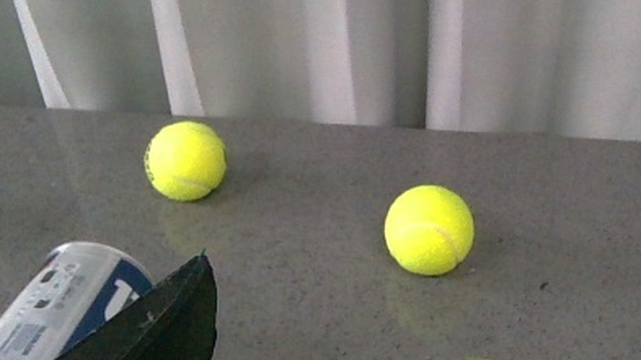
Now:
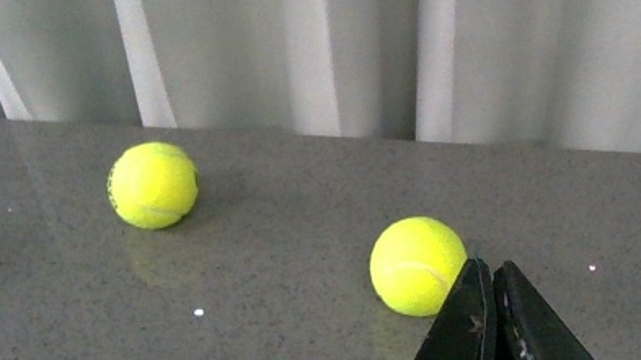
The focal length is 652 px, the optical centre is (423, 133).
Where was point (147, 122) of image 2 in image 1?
[177, 111]
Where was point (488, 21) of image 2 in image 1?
[494, 16]
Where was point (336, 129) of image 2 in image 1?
[352, 118]
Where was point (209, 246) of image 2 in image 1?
[236, 217]
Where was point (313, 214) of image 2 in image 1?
[332, 191]
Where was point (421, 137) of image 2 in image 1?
[431, 126]
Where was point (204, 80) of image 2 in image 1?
[231, 72]
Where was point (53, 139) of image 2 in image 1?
[90, 125]
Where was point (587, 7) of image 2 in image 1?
[585, 3]
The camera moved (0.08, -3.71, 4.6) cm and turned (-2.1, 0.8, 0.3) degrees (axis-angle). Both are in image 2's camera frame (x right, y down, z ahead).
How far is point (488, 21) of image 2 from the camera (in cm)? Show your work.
In image 1: (494, 16)
Lens distortion: small
Without the rotation = (494, 16) rotated by (2.1, -0.8, -0.3) degrees = (485, -9)
Shift in y = -9 − 21 = -30 px
Pixels from centre = -9 − 133 = -142 px
Depth = (focal length × move down − pixels from centre × move ahead) / shift = (652 × (-3.71) − (-142) × 4.6) / (-30) = (-2418.92 − (-653.2)) / (-30) = -1765.72 / (-30) = 58.9 cm
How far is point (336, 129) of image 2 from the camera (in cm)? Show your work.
In image 1: (352, 118)
Lens distortion: small
Without the rotation = (352, 118) rotated by (2.1, -0.8, -0.3) degrees = (343, 94)
Shift in y = 94 − 129 = -35 px
Pixels from centre = 94 − 133 = -39 px
Depth = (focal length × move down − pixels from centre × move ahead) / shift = (652 × (-3.71) − (-39) × 4.6) / (-35) = (-2418.92 − (-179.4)) / (-35) = -2239.52 / (-35) = 64.0 cm
